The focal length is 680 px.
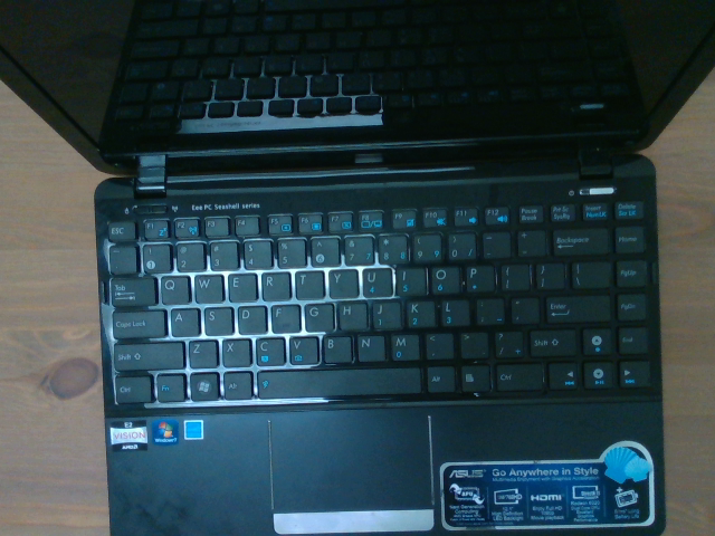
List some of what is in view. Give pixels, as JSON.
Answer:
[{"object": "lid", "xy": [370, 66]}, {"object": "keyboard", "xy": [370, 318]}, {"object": "stickers", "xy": [547, 498]}]

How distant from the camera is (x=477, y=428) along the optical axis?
304mm

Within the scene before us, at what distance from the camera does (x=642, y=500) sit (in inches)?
11.80

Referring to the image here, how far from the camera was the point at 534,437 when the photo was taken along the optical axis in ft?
0.992

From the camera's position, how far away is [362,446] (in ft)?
1.002

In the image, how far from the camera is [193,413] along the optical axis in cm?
30.9

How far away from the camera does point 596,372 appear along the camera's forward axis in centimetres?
30.3

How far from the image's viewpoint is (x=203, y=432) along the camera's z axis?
30.8 centimetres
